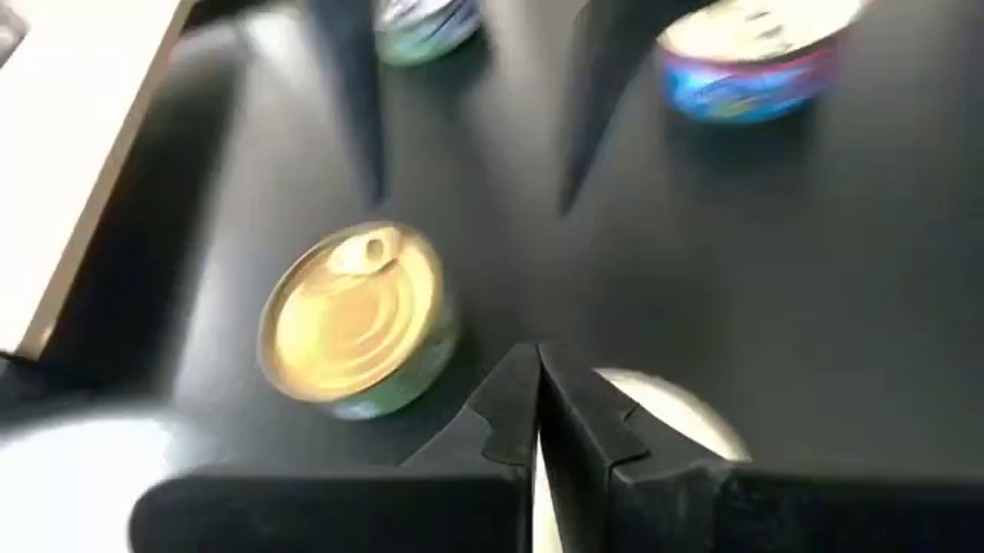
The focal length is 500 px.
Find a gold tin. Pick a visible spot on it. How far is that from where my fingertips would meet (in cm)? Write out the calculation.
Where the fingertips would meet: pixel (541, 368), depth ≈ 11.0 cm
Gold tin: pixel (357, 317), depth ≈ 21.7 cm
Ahead = object depth − fingertip depth = 21.7 − 11.0 = 10.7 cm
Right of the fingertips ≈ -7.0 cm
Down from the fingertips ≈ -0.4 cm
Distance = √(ahead² + right² + down²) = √(10.7² + (-7.0)² + (-0.4)²) = 12.8 cm
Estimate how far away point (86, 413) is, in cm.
27.8
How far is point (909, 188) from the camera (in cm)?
21.1
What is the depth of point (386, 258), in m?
0.23
